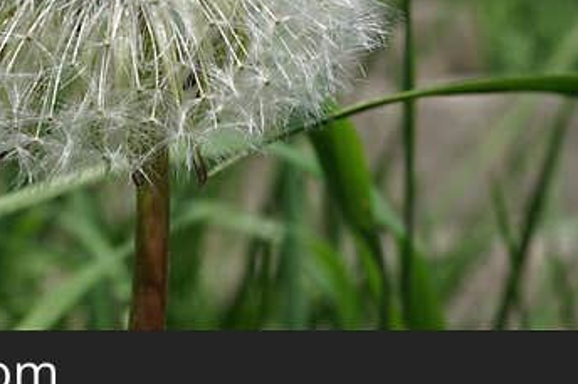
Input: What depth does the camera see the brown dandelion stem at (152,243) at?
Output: Approx. 125 millimetres
